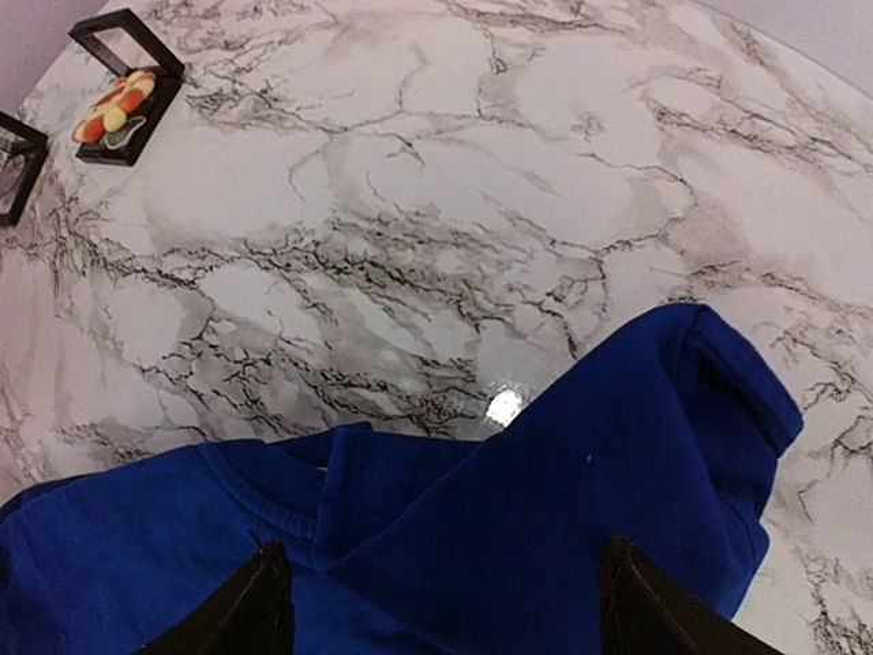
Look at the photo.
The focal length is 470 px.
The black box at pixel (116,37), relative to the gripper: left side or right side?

left

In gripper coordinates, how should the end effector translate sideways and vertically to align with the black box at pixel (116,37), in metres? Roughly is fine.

0.22 to the left / 0.17 up

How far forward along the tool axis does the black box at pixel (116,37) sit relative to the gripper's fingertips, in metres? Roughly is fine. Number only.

0.22

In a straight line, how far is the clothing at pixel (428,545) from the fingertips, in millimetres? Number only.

19

